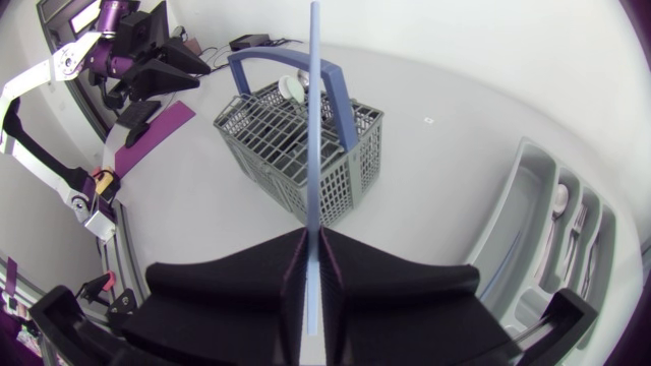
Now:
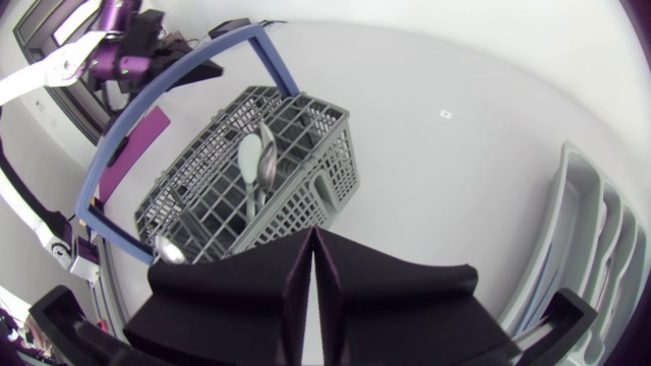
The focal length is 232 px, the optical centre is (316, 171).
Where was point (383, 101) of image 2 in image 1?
[381, 109]
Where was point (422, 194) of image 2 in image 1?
[407, 171]
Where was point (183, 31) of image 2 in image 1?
[200, 38]
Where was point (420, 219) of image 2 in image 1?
[405, 187]
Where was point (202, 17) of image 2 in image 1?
[224, 28]
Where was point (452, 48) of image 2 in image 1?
[441, 73]
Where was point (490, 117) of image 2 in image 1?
[465, 124]
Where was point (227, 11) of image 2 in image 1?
[248, 25]
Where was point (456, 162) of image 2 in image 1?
[433, 152]
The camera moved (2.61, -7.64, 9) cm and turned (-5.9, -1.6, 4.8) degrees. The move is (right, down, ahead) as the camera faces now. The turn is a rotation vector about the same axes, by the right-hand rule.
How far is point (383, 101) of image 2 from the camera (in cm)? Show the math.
Same point in image 1: (381, 109)
Lens distortion: small
Without the rotation = (381, 109) rotated by (5.9, 1.6, -4.8) degrees = (384, 76)
Disparity in y = 76 − 101 = -25 px
Pixels from centre = 76 − 171 = -95 px
Depth = (focal length × move down − pixels from centre × move ahead) ÷ disparity = (232 × (-7.64) − (-95) × 9) ÷ (-25) = (-1772.48 − (-855)) ÷ (-25) = -917.48 ÷ (-25) = 36.7 cm
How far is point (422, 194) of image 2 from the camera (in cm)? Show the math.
Same point in image 1: (407, 171)
Lens distortion: too large to triangulate
Depth by eye ≈ 25.7 cm
